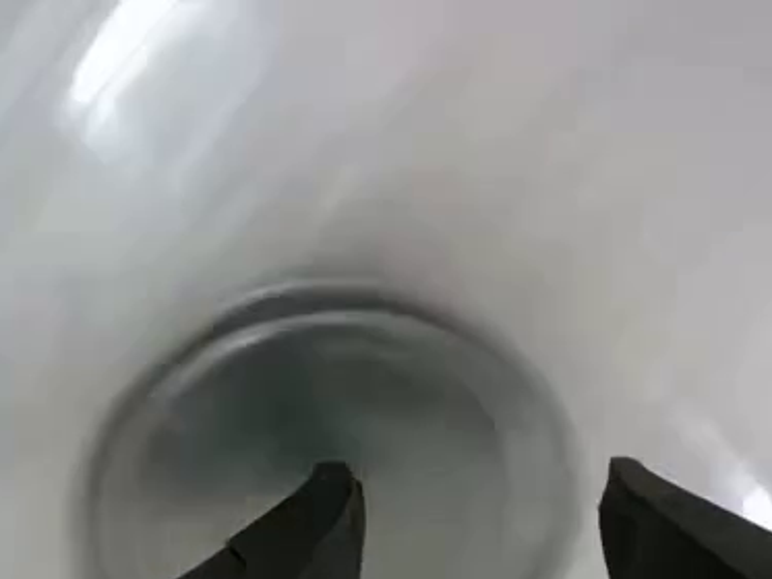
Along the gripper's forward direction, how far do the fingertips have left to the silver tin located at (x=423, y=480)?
2.9cm.
